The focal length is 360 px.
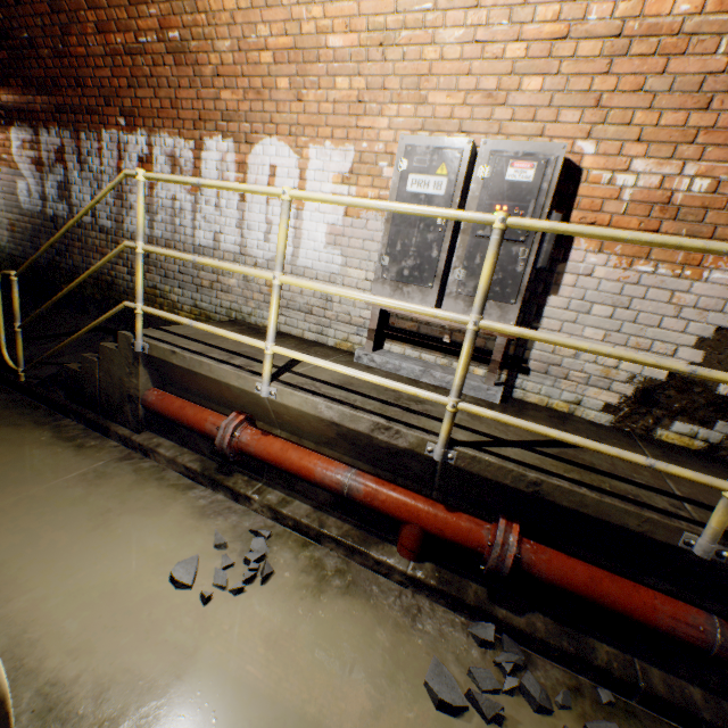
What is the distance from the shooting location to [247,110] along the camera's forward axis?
3.64 meters

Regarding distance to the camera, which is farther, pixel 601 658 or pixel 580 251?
pixel 580 251

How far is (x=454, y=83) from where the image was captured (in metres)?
2.83

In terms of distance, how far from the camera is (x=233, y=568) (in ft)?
7.26

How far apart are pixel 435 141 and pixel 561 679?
3.54 meters

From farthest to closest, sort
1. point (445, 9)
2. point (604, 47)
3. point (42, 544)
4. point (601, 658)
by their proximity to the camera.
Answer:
1. point (445, 9)
2. point (604, 47)
3. point (42, 544)
4. point (601, 658)

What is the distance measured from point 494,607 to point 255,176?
423 centimetres

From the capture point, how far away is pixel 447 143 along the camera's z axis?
279 centimetres

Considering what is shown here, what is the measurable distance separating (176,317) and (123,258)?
302 cm

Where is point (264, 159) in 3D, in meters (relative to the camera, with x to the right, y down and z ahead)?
(-1.02, -2.09, 3.73)

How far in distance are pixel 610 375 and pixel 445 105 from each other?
2.53 meters

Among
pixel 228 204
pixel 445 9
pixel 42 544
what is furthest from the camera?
pixel 228 204

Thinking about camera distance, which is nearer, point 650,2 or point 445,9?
point 650,2

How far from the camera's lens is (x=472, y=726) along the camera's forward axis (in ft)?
5.41

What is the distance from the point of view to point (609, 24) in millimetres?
2330

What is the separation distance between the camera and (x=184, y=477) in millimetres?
2939

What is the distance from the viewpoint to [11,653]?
1602 mm

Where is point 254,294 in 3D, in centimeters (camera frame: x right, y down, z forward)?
(-125, -80, 414)

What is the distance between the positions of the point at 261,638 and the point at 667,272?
3502 millimetres

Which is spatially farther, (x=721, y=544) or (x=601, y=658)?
(x=601, y=658)

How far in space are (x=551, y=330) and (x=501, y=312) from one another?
52cm

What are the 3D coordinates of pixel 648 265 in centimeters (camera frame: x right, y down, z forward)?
(209, -72, 267)

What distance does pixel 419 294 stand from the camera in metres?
3.08
